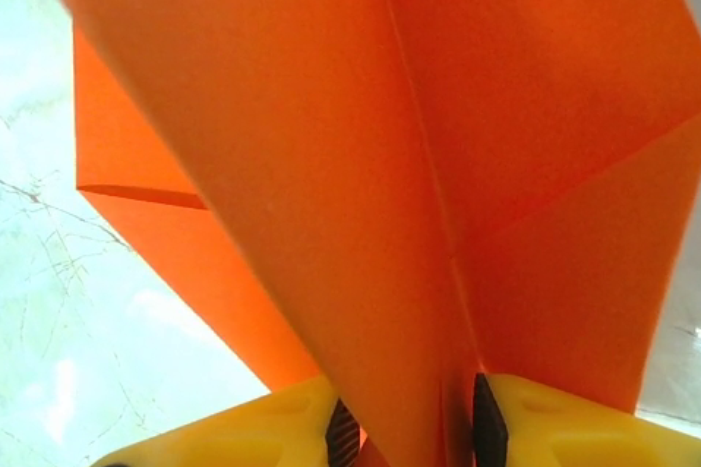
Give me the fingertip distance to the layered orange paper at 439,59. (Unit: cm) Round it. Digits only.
5

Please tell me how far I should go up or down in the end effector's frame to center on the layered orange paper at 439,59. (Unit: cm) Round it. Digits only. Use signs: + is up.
5

